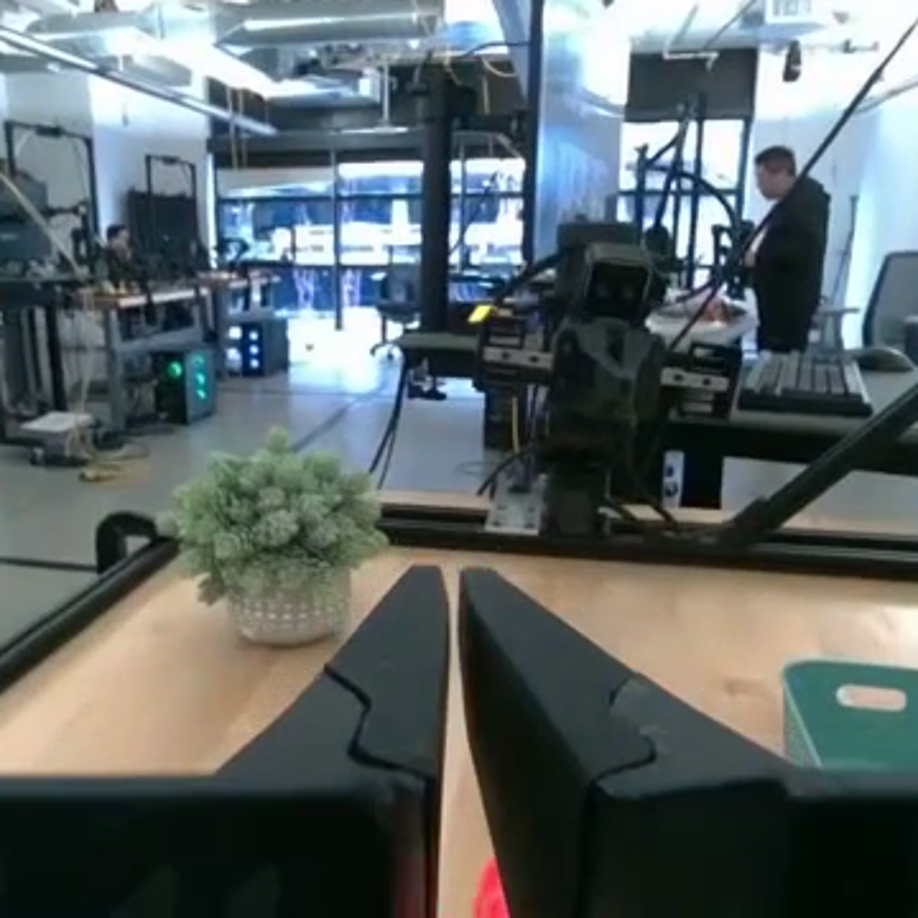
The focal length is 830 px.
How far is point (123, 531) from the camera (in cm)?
76.9
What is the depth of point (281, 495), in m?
0.549
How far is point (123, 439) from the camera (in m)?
4.679
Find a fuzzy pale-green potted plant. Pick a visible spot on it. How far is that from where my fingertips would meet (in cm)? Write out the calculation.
Where the fingertips would meet: pixel (457, 611), depth: about 11.0 cm
Fuzzy pale-green potted plant: pixel (269, 521), depth: about 53.8 cm
Forward = object depth - fingertip depth = 53.8 - 11.0 = 42.8 cm
Right of the fingertips: about -8.3 cm
Down from the fingertips: about 1.6 cm
Distance = sqrt(forward^2 + right^2 + down^2) = sqrt(42.8^2 + (-8.3)^2 + 1.6^2) = 43.6 cm
